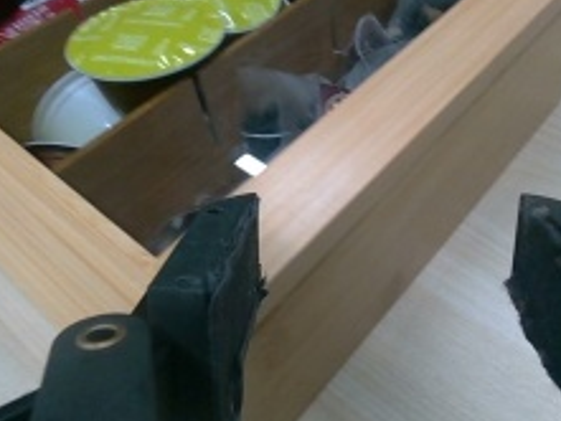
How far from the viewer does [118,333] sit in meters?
0.07

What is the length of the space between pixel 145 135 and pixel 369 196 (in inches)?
3.19

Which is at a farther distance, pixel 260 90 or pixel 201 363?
pixel 260 90

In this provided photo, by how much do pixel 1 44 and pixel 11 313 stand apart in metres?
0.10

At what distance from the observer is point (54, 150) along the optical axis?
0.633 ft

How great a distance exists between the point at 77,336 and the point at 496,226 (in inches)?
7.46

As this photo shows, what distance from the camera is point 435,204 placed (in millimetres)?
184

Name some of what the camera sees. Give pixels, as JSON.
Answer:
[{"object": "box wall", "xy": [399, 209]}]

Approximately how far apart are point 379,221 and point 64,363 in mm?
99

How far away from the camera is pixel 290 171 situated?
0.14 metres

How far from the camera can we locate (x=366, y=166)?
135mm

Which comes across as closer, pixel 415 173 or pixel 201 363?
pixel 201 363

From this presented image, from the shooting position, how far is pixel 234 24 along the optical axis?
214 mm

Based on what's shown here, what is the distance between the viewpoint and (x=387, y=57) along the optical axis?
7.66 inches

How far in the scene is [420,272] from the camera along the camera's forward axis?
21.1cm

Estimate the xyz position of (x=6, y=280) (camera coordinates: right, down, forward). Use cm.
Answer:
(-11.0, 2.8, 23.5)

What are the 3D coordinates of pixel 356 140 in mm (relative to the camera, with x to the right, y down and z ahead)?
(20, -18, 141)

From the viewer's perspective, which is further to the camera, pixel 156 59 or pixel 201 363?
pixel 156 59
